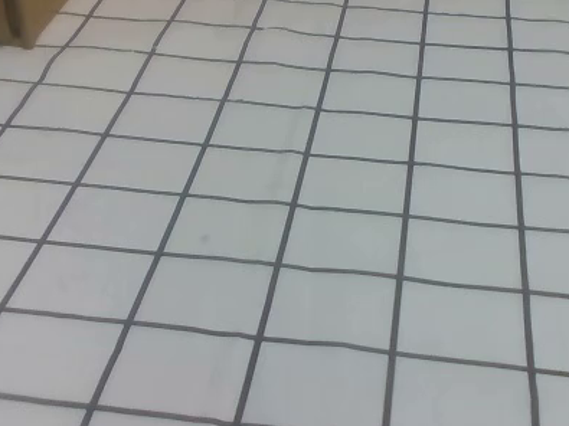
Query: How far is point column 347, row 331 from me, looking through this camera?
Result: 28.0 cm
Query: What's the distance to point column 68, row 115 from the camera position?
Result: 39.1 cm
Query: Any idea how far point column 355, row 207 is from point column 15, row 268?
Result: 12.5 cm
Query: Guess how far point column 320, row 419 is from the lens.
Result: 25.2 cm
